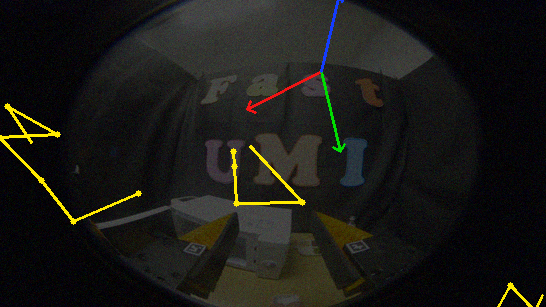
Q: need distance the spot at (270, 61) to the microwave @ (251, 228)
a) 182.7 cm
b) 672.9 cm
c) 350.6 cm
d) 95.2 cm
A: a)
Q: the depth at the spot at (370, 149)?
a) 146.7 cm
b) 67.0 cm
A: b)
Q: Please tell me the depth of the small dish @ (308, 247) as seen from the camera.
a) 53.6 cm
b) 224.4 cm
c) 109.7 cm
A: a)
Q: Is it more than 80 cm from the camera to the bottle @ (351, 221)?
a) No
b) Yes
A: a)
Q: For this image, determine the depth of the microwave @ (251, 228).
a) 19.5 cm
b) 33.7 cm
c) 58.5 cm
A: b)
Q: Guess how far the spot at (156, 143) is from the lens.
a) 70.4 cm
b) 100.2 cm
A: a)
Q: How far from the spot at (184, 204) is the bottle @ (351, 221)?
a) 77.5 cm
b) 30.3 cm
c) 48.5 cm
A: a)
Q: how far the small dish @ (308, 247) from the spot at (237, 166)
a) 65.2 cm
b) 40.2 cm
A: a)
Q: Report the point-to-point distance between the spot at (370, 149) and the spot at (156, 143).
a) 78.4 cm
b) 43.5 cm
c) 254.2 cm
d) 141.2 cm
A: d)
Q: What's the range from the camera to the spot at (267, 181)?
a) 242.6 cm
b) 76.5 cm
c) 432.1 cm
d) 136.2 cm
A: b)
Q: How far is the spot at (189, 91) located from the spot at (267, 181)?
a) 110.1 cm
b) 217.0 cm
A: a)
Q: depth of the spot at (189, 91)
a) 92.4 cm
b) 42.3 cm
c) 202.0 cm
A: a)
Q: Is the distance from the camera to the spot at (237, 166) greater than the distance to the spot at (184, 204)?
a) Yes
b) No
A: a)
